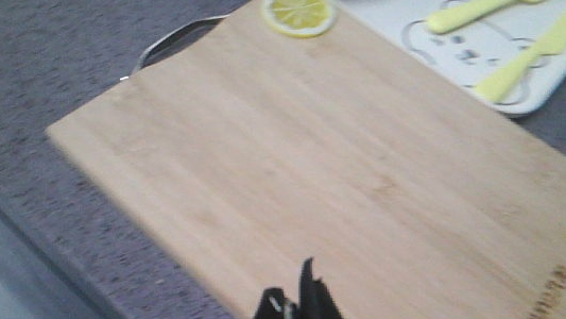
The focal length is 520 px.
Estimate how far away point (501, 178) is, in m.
0.36
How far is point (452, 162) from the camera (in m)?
0.36
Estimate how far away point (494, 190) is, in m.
0.35
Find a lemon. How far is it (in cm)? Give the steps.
Location: (297, 10)
Edges: (261, 11), (336, 11)
Span in the image = 336 - 261 = 75 px
Physical span ≈ 6.1 cm
Depth = focal length * physical span / span in the image = 520 * 6.1 / 75 = 42.3 cm
